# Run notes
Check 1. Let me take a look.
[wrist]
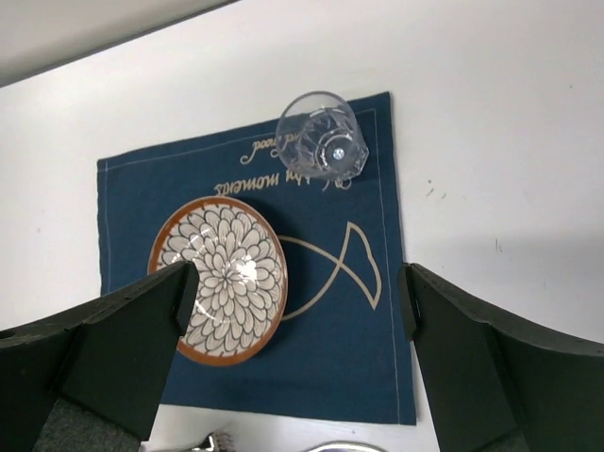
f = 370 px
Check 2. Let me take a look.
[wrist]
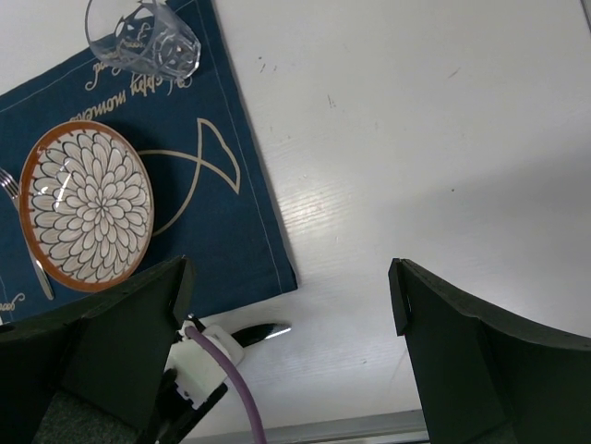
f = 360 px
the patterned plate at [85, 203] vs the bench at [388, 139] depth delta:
10.0 centimeters
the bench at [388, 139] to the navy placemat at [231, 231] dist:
20.1 centimeters
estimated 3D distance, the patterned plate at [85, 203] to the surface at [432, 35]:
45.6 centimeters
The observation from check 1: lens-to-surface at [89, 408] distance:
8.4 centimeters
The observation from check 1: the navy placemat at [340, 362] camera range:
41.9 centimeters
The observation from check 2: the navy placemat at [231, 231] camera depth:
42.0 centimeters
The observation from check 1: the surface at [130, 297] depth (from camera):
10.3 centimeters
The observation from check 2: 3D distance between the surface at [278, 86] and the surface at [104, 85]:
23.2 centimeters
